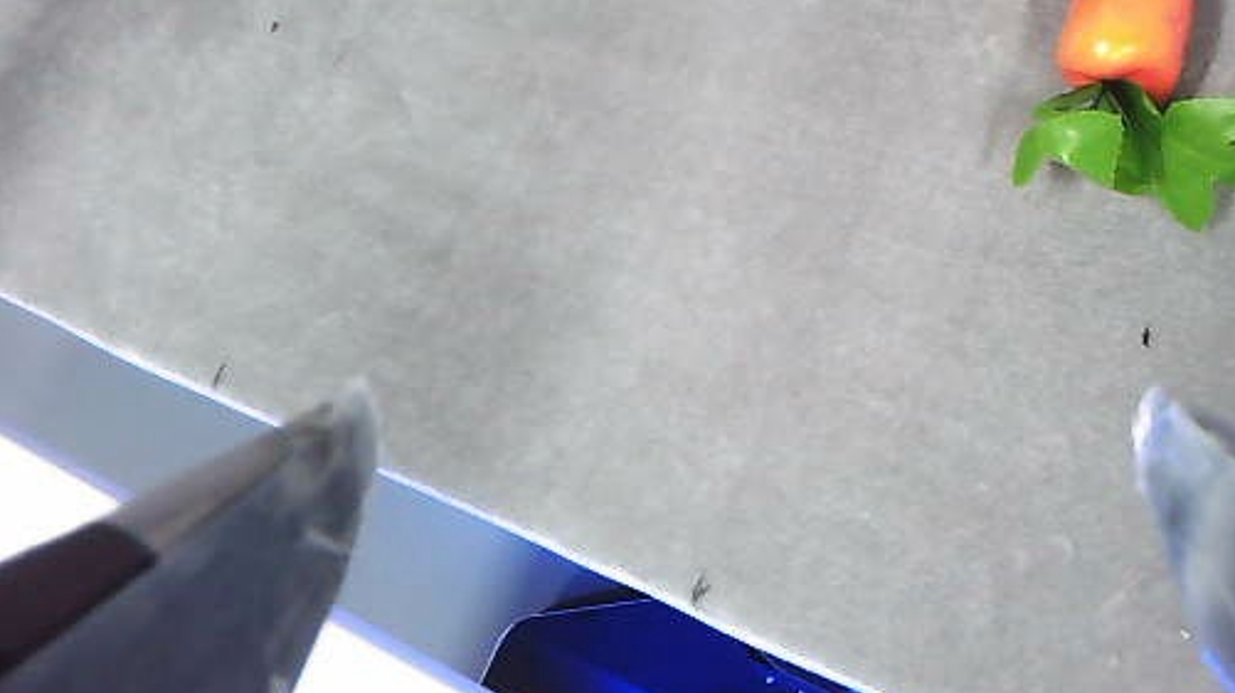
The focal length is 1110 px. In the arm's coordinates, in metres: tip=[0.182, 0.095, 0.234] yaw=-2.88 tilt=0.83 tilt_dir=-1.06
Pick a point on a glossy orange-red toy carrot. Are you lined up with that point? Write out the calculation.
Glossy orange-red toy carrot: pixel (1127, 25)
Going straight down, the gripper lands at: (954, 603)
Error right in the picture ≈ 0.068 m
Error up in the picture ≈ 0.165 m
Picture right, in the arm's axes = (cos(yaw), sin(yaw)) = (cos(-2.88), sin(-2.88)) = (-0.966, -0.259)
Picture up, in the arm's axes = (-sin(yaw), cos(yaw)) = (0.259, -0.966)
Move = error right · picture right + error up · picture up = 0.068 · (-0.966, -0.259) + 0.165 · (0.259, -0.966) = (-0.023, -0.177) m
Target = tip + move = (0.182, 0.095) + (-0.023, -0.177) = (0.159, -0.082) m
Distance to move = √((-0.023)² + (-0.177)²) = 0.178 m
Lined up (within 0.02 m)? 0.178 ≥ 0.02, so no
